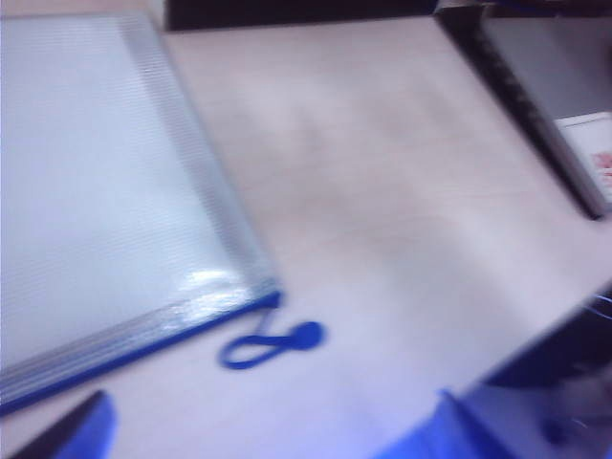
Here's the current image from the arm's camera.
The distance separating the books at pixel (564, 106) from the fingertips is four hundred forty-eight millimetres.
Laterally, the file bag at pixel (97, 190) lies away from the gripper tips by one hundred eighteen millimetres to the left.
